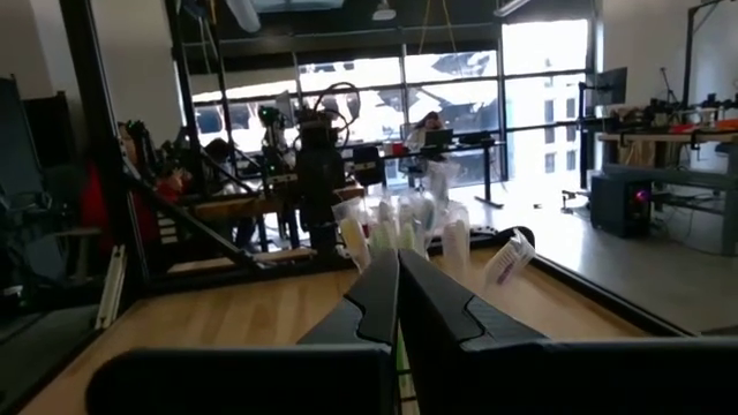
For this image, determine the depth of the spot at pixel (28, 37).
(A) 0.74 metres
(B) 3.12 metres
(C) 1.52 metres
(D) 6.39 metres
(B)
For this image, determine the depth of the spot at pixel (260, 82).
(A) 8.15 metres
(B) 4.26 metres
(C) 1.16 metres
(D) 2.23 metres
(B)
For this image, determine the depth of the spot at pixel (661, 284).
(A) 4.58 metres
(B) 20.43 metres
(C) 2.17 metres
(D) 9.68 metres
(C)
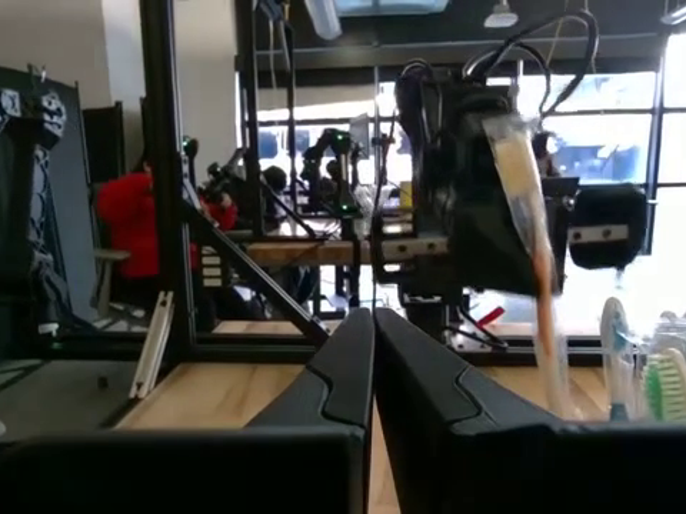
For this image, determine the depth of the spot at pixel (77, 443).
(A) 0.03 metres
(B) 0.06 metres
(A)
For this image, determine the depth of the spot at pixel (7, 50).
(A) 3.28 metres
(B) 1.62 metres
(C) 13.54 metres
(D) 6.67 metres
(A)
For this image, determine the depth of the spot at pixel (142, 424).
(A) 0.34 metres
(B) 0.50 metres
(C) 0.74 metres
(B)
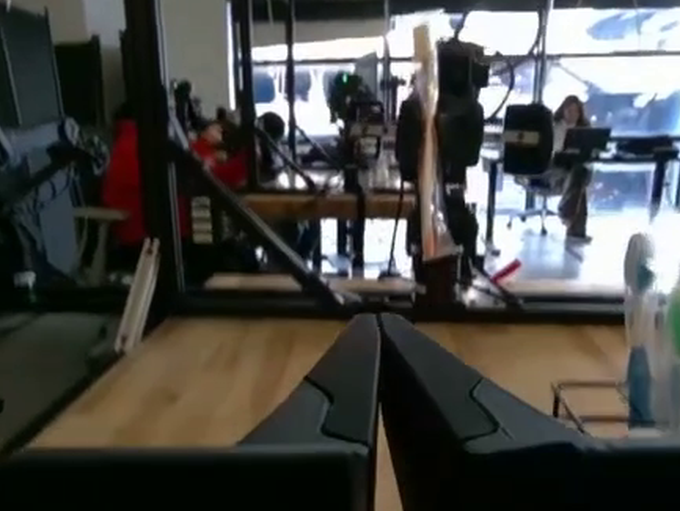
For this image, determine the depth of the spot at pixel (672, 93).
(A) 4.10 metres
(B) 0.94 metres
(C) 1.97 metres
(A)
For this image, determine the depth of the spot at pixel (113, 95).
(A) 3.59 metres
(B) 6.78 metres
(A)
For this image, determine the depth of the spot at pixel (195, 38).
(A) 1.88 metres
(B) 3.52 metres
(C) 1.01 metres
(D) 0.54 metres
(B)
